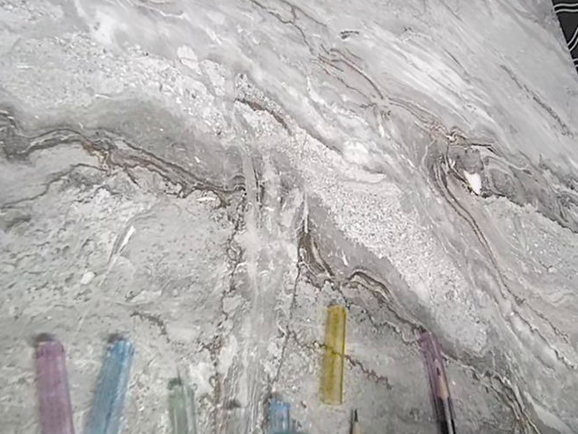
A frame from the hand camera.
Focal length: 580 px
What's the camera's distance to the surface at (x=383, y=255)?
34.9 centimetres
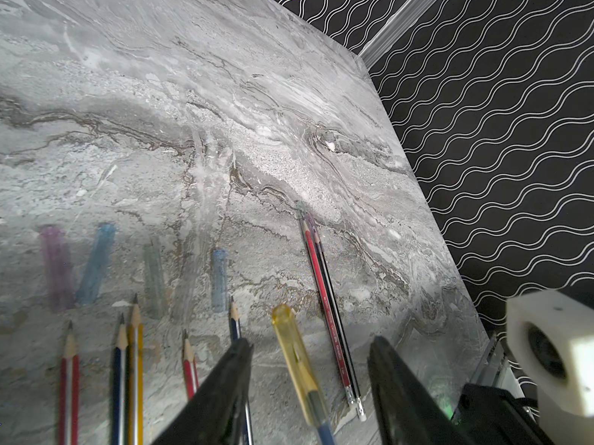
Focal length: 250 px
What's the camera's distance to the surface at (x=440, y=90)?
56.4 centimetres
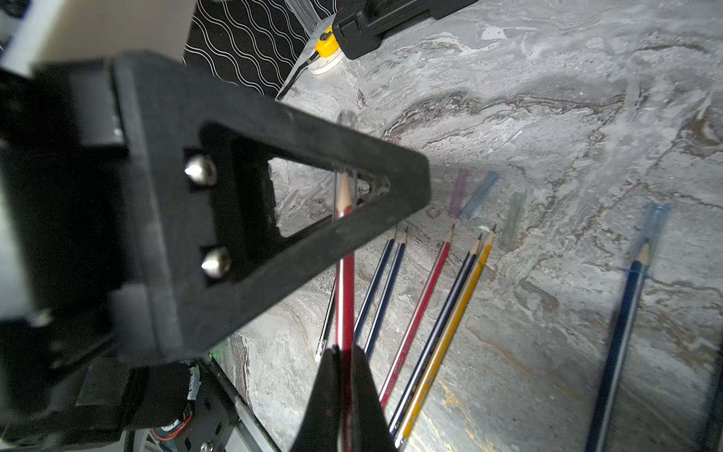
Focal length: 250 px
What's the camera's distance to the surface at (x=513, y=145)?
23.9 centimetres
